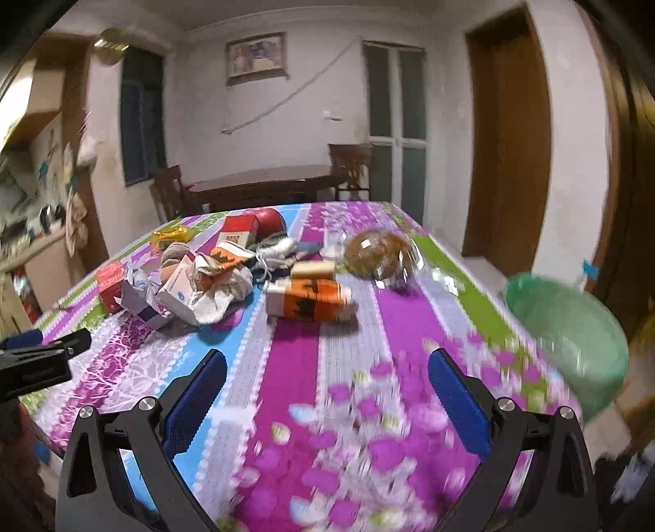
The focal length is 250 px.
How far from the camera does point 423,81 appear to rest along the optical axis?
6.089 feet

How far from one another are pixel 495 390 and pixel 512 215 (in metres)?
2.046

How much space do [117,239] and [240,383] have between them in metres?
1.821

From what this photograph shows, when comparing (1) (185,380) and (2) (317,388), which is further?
(2) (317,388)

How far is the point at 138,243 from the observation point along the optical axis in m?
0.549

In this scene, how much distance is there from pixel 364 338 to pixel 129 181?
2.102 m

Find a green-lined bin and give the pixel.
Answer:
(569, 336)

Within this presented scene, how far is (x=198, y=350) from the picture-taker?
0.688 ft

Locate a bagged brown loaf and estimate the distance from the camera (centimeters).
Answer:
(379, 252), 31.3 centimeters

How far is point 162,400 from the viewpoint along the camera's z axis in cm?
6.4

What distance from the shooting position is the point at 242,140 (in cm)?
210.7

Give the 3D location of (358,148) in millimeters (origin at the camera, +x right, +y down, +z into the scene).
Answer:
(292, -1214, 2116)

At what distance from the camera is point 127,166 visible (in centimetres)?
138.0

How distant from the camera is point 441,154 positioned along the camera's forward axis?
218.5 centimetres

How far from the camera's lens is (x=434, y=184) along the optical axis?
236.5cm

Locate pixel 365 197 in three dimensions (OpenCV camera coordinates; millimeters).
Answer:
(379, -811, 2387)

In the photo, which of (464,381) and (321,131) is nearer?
(464,381)

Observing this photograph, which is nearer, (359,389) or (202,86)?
(359,389)

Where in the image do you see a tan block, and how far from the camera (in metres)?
(313,268), 0.284 metres

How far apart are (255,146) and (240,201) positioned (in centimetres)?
120.4
